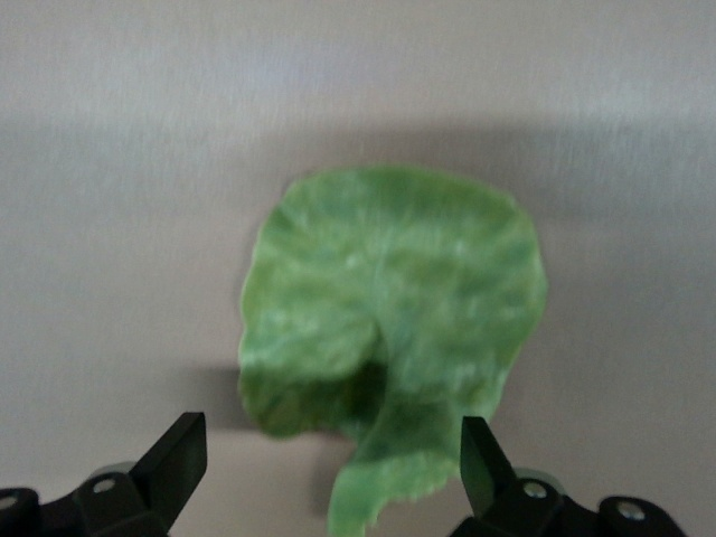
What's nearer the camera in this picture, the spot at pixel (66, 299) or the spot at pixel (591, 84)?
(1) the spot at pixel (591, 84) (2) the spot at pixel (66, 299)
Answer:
1
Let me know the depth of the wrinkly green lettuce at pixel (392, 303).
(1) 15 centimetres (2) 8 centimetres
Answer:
1
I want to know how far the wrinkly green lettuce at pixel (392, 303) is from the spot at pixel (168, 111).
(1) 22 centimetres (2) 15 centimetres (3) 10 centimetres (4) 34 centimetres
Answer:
3
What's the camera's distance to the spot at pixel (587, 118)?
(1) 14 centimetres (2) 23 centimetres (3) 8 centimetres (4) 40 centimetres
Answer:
1
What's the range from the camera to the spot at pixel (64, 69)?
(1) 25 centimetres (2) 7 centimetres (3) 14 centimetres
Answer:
3
